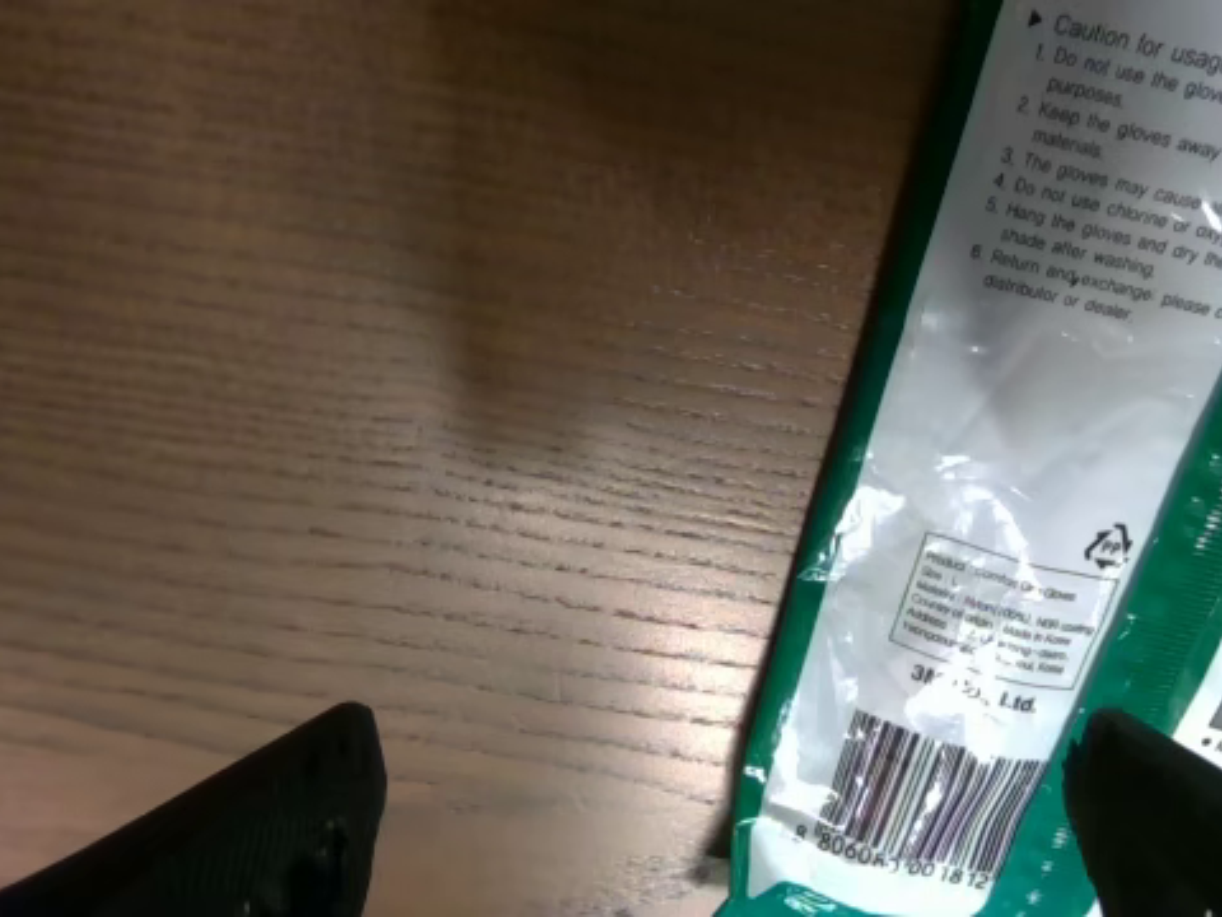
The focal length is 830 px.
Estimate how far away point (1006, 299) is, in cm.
12.3
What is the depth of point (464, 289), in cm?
13.0
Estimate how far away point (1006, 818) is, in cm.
15.2
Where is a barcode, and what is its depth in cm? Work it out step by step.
Location: (927, 803)
Edge pixels: (836, 774), (1015, 823)
Apparent span = √((1015 − 836)² + (823 − 774)²) = 186 px
Actual span ≈ 3.4 cm
Distance = focal length × actual span / apparent span = 830 × 3.4 / 186 = 15.2 cm
